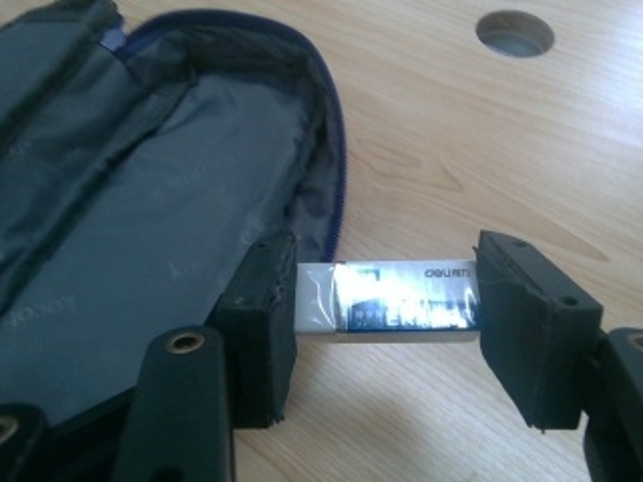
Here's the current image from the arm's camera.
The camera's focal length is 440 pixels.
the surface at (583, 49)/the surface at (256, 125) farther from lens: The surface at (583, 49).
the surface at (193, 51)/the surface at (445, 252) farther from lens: The surface at (193, 51).
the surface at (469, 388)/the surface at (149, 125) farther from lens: The surface at (149, 125).
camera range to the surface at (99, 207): 209 mm.
